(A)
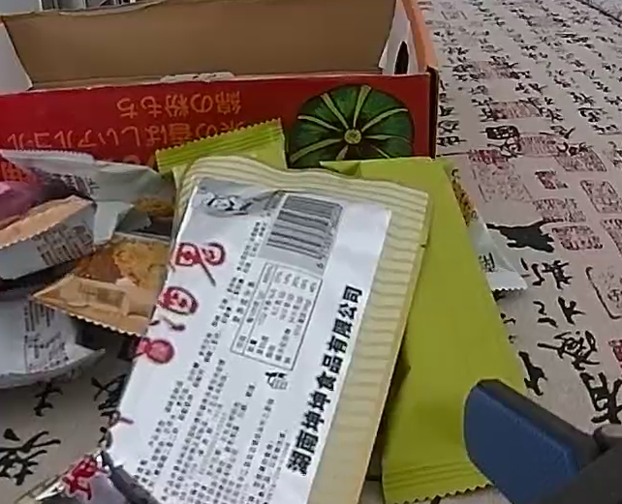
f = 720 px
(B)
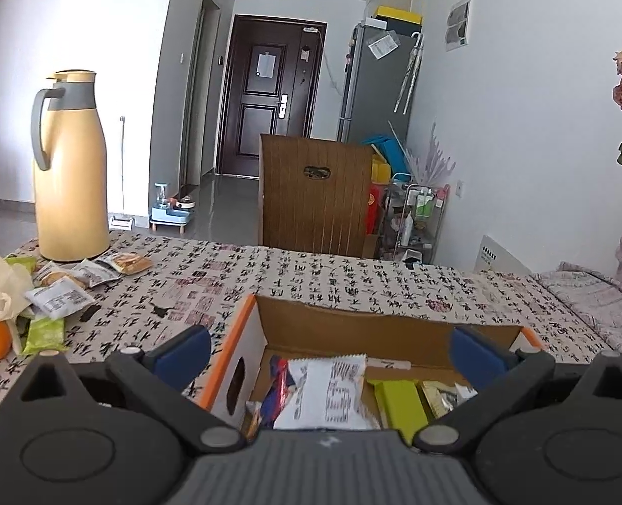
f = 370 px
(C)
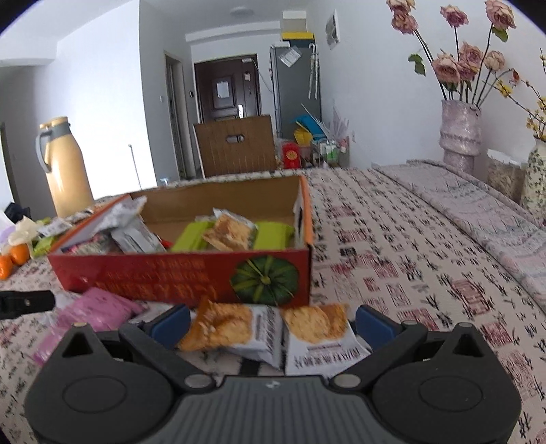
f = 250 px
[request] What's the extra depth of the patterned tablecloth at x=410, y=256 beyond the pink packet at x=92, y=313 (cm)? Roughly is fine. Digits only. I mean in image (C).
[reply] 11
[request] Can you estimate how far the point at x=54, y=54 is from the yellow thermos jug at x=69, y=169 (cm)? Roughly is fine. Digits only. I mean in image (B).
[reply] 270
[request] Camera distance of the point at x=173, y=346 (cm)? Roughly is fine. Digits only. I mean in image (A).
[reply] 20
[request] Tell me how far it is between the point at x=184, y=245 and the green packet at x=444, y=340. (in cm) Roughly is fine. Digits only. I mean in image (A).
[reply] 9
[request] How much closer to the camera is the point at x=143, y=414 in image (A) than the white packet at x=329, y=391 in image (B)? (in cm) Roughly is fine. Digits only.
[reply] 7
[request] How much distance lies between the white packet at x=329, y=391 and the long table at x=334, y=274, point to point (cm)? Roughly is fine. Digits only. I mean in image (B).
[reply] 40
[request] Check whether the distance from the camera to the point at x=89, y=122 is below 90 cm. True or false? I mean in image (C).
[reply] false
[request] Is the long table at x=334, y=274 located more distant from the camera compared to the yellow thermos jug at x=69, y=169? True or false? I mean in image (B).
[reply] true
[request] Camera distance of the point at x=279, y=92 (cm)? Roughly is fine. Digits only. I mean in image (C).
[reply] 262
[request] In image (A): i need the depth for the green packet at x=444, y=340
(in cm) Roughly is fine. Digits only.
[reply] 22
